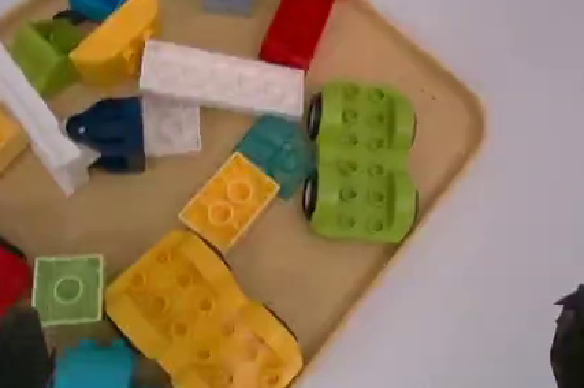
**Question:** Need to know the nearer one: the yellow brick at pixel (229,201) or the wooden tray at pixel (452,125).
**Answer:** yellow brick

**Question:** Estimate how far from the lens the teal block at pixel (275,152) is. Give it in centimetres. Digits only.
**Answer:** 31.2

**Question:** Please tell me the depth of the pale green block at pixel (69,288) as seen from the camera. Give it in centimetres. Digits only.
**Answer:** 25.9

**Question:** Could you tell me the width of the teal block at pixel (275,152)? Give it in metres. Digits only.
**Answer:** 0.043

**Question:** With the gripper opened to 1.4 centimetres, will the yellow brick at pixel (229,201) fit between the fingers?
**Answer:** No.

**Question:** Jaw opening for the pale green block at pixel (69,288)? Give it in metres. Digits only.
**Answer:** 0.033

